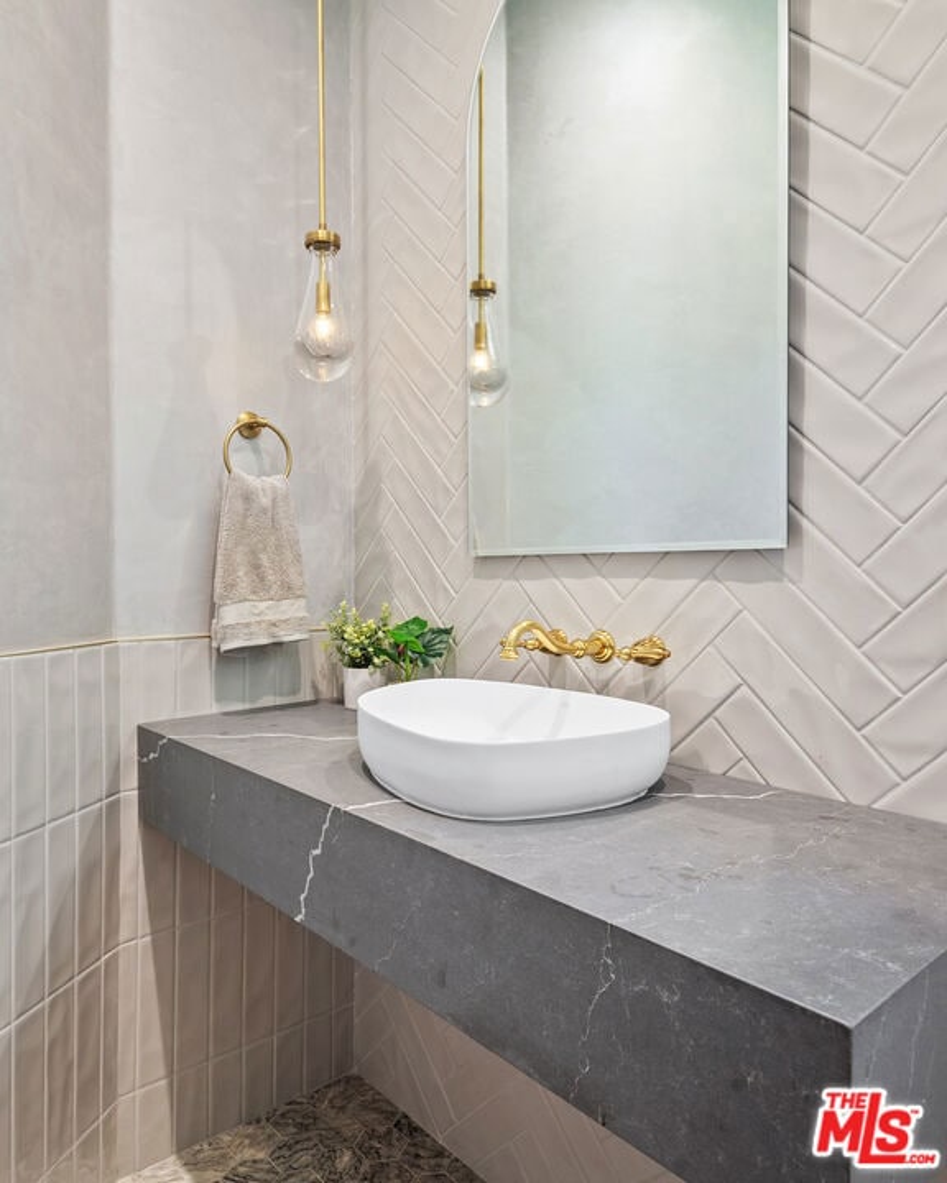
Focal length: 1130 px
Between the bathroom sink at (510,748) and the white tile at (28,741), the lens is nearest to the bathroom sink.
The beige towel at (257,566) lies at roughly 2.30 m from the camera.
Physically, the beige towel at (257,566) is about 0.34 m in length.
The breadth of the beige towel at (257,566) is about 0.17 m.
